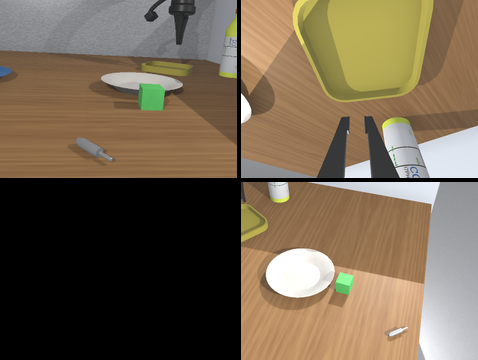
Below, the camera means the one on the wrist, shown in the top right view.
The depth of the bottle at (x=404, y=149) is 22cm.
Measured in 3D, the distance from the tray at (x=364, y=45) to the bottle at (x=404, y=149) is 20cm.
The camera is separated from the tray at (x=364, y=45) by 16cm.
